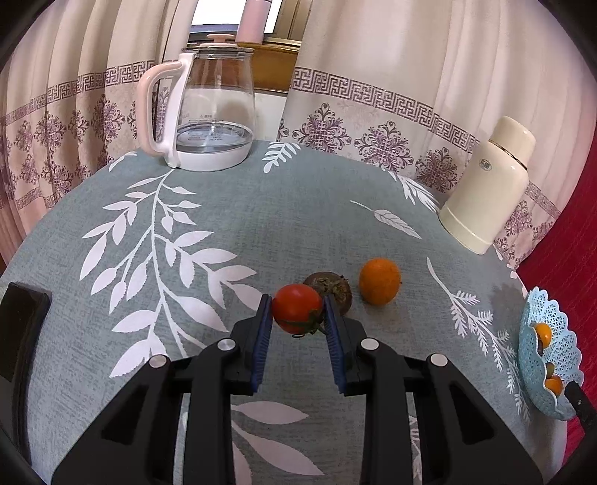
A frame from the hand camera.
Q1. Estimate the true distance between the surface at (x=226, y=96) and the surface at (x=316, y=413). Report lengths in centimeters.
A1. 36.7 centimeters

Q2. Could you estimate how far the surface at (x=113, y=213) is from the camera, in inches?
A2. 7.5 inches

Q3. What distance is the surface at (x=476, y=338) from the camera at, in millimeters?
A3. 175 millimeters

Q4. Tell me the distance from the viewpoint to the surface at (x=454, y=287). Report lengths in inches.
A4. 8.9 inches

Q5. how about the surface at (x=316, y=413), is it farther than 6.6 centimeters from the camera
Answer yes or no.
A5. yes

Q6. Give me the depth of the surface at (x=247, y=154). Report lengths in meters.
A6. 0.352 meters

